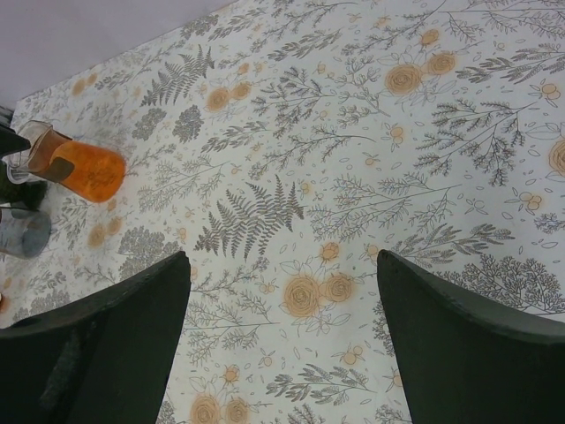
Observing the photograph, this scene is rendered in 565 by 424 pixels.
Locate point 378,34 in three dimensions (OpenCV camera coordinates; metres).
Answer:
(0.112, -0.219, 0.416)

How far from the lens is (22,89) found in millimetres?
774

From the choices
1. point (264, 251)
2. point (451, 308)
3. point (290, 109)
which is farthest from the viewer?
point (290, 109)

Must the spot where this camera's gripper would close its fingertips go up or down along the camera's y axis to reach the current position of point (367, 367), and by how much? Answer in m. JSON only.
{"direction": "down", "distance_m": 0.121}

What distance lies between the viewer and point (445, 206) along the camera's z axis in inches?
12.95

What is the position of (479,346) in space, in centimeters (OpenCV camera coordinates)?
(4.0, 2.7, 7.1)

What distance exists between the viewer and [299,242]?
38.6cm

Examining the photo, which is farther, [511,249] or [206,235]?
[206,235]

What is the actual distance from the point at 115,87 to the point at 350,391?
63.8 centimetres

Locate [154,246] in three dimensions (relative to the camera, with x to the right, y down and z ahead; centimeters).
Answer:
(-18.5, 4.2, 48.4)

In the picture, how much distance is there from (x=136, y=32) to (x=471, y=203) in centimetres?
62.3

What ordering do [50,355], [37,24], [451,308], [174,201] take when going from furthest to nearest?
[37,24]
[174,201]
[451,308]
[50,355]

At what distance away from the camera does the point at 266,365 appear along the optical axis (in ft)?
1.20

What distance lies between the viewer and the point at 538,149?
0.31 metres

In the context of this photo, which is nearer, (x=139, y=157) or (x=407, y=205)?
(x=407, y=205)

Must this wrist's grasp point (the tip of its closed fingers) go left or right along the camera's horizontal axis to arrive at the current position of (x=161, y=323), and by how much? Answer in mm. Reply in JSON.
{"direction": "left", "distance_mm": 39}

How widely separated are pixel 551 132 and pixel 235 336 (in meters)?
0.37

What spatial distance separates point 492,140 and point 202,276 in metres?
0.35

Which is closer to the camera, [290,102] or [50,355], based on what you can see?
[50,355]

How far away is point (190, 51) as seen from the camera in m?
0.57

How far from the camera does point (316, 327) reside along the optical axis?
1.154ft

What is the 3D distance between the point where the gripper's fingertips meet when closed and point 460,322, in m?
0.08

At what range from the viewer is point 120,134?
1.940 ft

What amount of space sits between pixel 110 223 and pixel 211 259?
0.21 metres

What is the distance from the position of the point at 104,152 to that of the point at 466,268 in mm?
524

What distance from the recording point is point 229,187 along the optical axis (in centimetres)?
45.2

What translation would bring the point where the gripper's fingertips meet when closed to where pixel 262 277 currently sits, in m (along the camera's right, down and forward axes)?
(-0.025, 0.051, 0.246)
